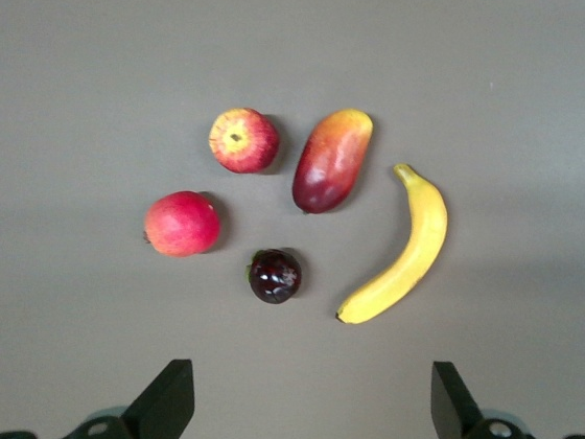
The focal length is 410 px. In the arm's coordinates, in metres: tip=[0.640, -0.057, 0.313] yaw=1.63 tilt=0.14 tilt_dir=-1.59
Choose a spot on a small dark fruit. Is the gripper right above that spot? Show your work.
Small dark fruit: at (275, 271)
Spot straight below the gripper: (366, 260)
Gap right in the image ≈ -0.095 m
Gap up in the image ≈ -0.004 m
Image right, in the arm's axes = (cos(yaw), sin(yaw)) = (cos(1.63), sin(1.63)) = (-0.059, 0.998)
Image up, in the arm's axes = (-sin(yaw), cos(yaw)) = (-0.998, -0.059)
Move = gap right × image right + gap up × image up = -0.095 × (-0.059, 0.998) + (-0.004) × (-0.998, -0.059) = (0.010, -0.095) m
Goal = tip + move = (0.640, -0.057) + (0.010, -0.095) = (0.650, -0.152) m
Length of the move = √(0.010² + (-0.095)²) = 0.096 m
Lined up (within 0.02 m)? 0.096 ≥ 0.02, so no
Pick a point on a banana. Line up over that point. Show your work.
Banana: at (372, 298)
Spot straight below the gripper: (366, 260)
Gap right in the image ≈ 0.009 m
Gap up in the image ≈ -0.037 m
Image right, in the arm's axes = (cos(yaw), sin(yaw)) = (cos(1.63), sin(1.63)) = (-0.059, 0.998)
Image up, in the arm's axes = (-sin(yaw), cos(yaw)) = (-0.998, -0.059)
Move = gap right × image right + gap up × image up = 0.009 × (-0.059, 0.998) + (-0.037) × (-0.998, -0.059) = (0.036, 0.011) m
Goal = tip + move = (0.640, -0.057) + (0.036, 0.011) = (0.676, -0.046) m
Length of the move = √(0.036² + 0.011²) = 0.038 m
Lined up before the move (within 0.02 m)? 0.038 ≥ 0.02, so no
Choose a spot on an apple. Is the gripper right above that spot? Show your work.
Apple: at (242, 136)
Spot straight below the gripper: (366, 260)
Gap right in the image ≈ -0.120 m
Gap up in the image ≈ 0.139 m
Image right, in the arm's axes = (cos(yaw), sin(yaw)) = (cos(1.63), sin(1.63)) = (-0.059, 0.998)
Image up, in the arm's axes = (-sin(yaw), cos(yaw)) = (-0.998, -0.059)
Move = gap right × image right + gap up × image up = -0.120 × (-0.059, 0.998) + 0.139 × (-0.998, -0.059) = (-0.132, -0.128) m
Goal = tip + move = (0.640, -0.057) + (-0.132, -0.128) = (0.508, -0.185) m
Length of the move = √((-0.132)² + (-0.128)²) = 0.184 m
Lined up (within 0.02 m)? 0.184 ≥ 0.02, so no
